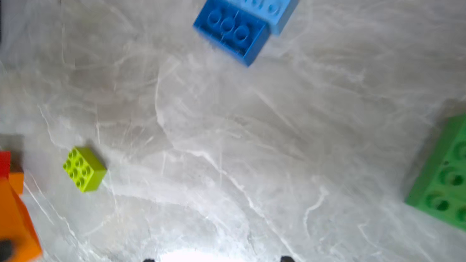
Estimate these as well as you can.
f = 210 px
In a photo editor, should I drag the blue block at pixel (236,31) left or right to bring it horizontally closer to the lime brick at pixel (85,170)?
A) right
B) left
B

Which is horizontally closer to the image's right edge, the lime brick at pixel (85,170) or the blue block at pixel (236,31)?
A) the blue block
B) the lime brick
A

